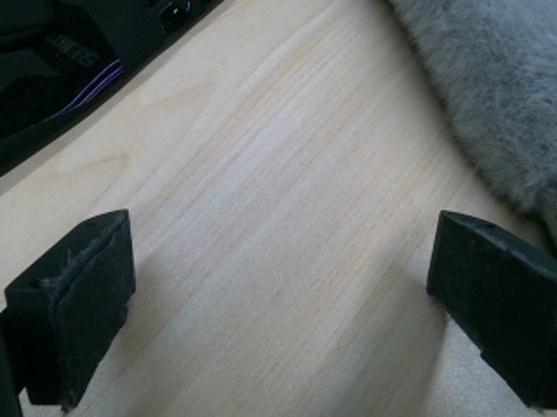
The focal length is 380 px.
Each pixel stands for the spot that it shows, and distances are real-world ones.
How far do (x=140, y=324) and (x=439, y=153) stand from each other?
106 millimetres

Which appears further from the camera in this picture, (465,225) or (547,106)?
(547,106)

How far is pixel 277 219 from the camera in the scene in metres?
0.112

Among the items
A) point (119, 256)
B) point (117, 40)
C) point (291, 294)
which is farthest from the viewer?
point (117, 40)

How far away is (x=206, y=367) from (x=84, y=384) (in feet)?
0.111

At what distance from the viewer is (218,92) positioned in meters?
0.134

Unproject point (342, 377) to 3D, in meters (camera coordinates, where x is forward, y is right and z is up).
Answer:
(0.094, 0.015, -0.042)

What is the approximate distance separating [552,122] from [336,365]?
0.272 ft

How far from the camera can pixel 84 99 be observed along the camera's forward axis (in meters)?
0.122

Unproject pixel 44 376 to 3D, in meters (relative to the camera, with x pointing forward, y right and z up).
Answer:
(0.057, -0.038, -0.027)

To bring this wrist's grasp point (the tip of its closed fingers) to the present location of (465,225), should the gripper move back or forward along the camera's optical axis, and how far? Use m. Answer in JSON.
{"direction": "back", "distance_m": 0.031}

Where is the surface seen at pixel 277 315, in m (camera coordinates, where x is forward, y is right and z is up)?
(0.099, 0.000, -0.028)

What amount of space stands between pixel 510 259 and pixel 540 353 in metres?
0.016

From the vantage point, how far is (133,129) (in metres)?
0.124

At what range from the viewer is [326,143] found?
0.127 metres

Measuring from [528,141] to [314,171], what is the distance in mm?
58

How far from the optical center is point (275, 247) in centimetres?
10.8

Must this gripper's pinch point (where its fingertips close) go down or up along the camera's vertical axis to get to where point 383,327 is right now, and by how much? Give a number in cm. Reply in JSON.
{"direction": "down", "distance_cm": 2.5}

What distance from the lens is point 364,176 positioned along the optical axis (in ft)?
0.399

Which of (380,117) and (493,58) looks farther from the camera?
(380,117)

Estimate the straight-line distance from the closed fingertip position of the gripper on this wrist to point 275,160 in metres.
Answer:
0.024

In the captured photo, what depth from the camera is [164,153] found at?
0.393 ft

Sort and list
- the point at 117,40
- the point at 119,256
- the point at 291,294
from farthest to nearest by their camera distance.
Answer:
the point at 117,40
the point at 291,294
the point at 119,256

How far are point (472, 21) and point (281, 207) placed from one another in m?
0.078

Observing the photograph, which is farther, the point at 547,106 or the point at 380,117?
the point at 380,117

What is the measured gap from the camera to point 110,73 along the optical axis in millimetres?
127

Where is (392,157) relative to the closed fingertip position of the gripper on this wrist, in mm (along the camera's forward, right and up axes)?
(13, 36, 23)
